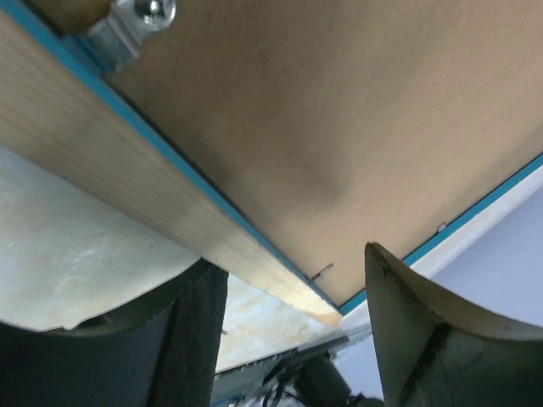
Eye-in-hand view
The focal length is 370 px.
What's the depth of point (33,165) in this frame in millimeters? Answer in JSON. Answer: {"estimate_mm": 81}
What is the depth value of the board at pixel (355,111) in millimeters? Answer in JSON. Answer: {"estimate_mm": 126}
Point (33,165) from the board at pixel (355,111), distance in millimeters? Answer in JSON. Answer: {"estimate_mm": 95}
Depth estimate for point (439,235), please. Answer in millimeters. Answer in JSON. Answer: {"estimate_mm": 355}
